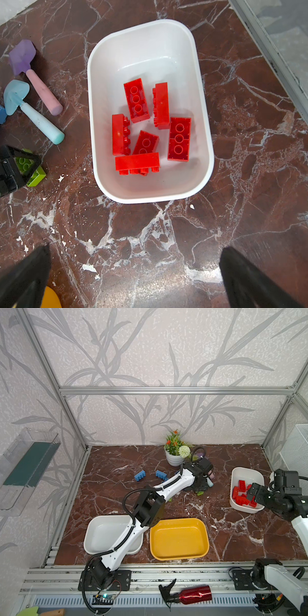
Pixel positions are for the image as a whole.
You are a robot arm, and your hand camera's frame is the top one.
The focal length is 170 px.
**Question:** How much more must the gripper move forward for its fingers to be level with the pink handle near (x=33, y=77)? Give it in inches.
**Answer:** 12.3 inches

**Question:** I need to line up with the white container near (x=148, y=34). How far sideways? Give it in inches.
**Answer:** right by 1.1 inches

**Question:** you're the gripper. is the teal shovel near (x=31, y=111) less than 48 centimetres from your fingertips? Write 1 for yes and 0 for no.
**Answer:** 1

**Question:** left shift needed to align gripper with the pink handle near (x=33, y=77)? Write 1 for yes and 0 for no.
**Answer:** 1

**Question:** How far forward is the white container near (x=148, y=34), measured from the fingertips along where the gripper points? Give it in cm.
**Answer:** 26.0 centimetres

